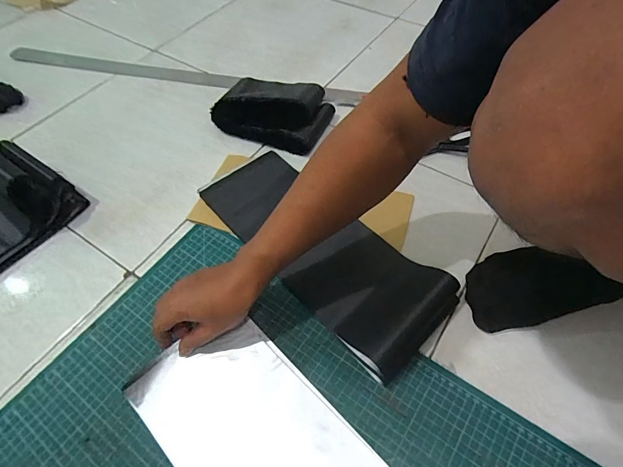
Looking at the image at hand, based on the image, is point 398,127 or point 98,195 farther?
point 98,195

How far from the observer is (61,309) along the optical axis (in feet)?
1.592

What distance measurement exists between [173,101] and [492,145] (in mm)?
666

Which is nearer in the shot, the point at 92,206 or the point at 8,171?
the point at 8,171

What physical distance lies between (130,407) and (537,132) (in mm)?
464

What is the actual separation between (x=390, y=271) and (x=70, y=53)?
811 millimetres

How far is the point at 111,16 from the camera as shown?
2.797ft

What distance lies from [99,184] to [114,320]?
0.241 meters

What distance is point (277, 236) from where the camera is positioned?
36.9 cm

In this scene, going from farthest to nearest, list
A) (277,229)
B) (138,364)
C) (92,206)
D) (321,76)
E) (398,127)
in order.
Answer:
(321,76) > (92,206) > (138,364) > (277,229) > (398,127)

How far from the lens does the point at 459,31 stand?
22.4cm

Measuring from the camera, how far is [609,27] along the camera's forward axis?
124mm

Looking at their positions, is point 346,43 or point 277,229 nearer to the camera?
point 277,229

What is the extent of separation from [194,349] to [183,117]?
43.8cm

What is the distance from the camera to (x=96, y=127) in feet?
2.191

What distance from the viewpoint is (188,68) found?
749 mm

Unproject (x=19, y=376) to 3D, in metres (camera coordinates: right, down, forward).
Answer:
(-0.341, 0.168, 0.440)

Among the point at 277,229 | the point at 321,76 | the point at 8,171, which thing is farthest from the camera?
the point at 321,76

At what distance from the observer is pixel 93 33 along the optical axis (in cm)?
81.9

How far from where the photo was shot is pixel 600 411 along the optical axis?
0.364 m

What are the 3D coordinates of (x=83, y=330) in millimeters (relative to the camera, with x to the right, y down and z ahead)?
(-284, 122, 465)

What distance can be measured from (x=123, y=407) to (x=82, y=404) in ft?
0.156

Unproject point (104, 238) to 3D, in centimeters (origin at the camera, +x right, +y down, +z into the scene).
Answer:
(-29.9, 0.7, 53.8)
